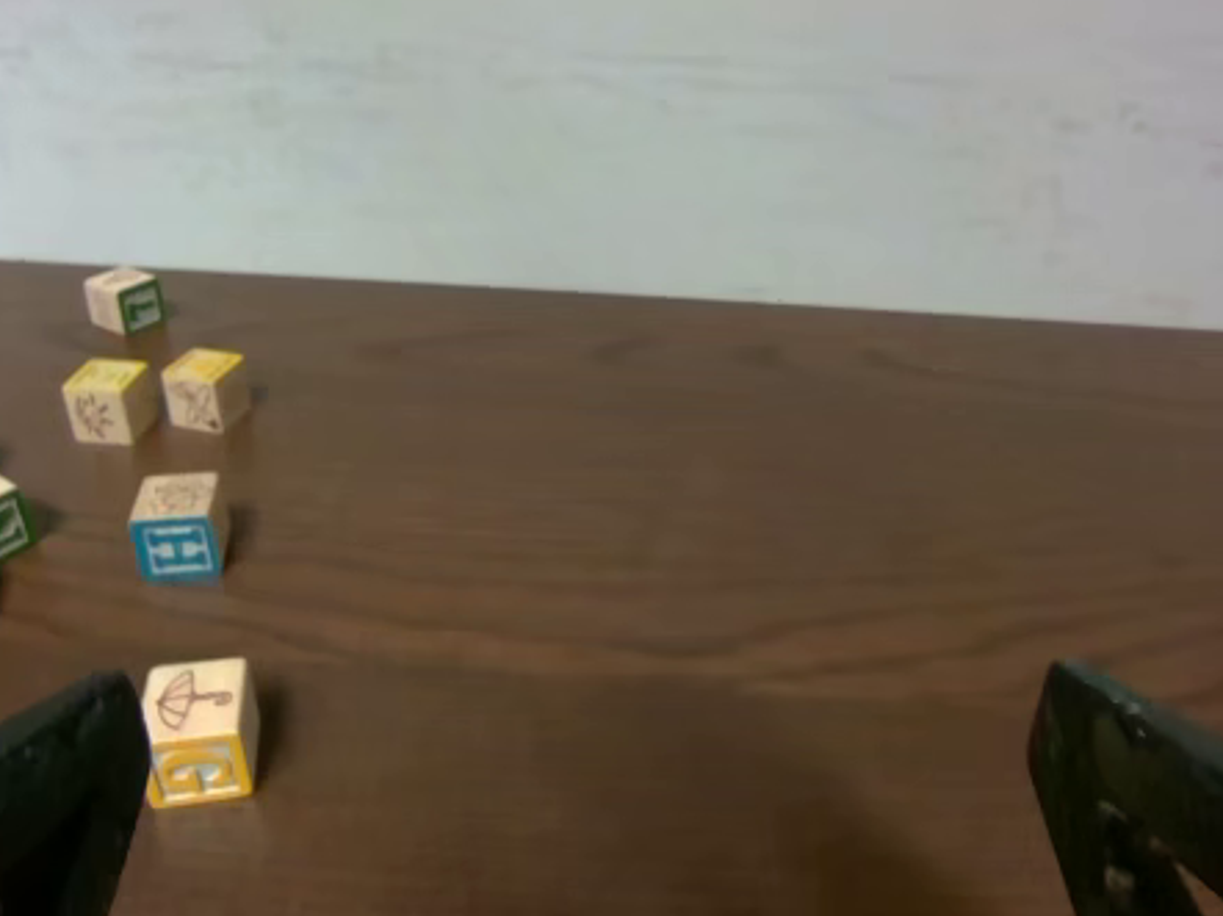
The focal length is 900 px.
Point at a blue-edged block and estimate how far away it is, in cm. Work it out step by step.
Pixel: (175, 527)
Endpoints: (178, 474), (178, 582)
Size in pixels = 582 − 474 = 108 px
Actual size ≈ 4.3 cm
Depth = focal length × actual size ÷ size in pixels = 900 × 4.3 ÷ 108 = 35.8 cm
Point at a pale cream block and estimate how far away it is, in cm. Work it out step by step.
Pixel: (200, 731)
Endpoints: (197, 663), (206, 801)
Size in pixels = √((206 − 197)² + (801 − 663)²) = 138 px
Actual size ≈ 4.1 cm
Depth = focal length × actual size ÷ size in pixels = 900 × 4.1 ÷ 138 = 26.7 cm
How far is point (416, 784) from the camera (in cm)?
28.0
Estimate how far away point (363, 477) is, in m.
0.42
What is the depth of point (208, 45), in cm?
54.8
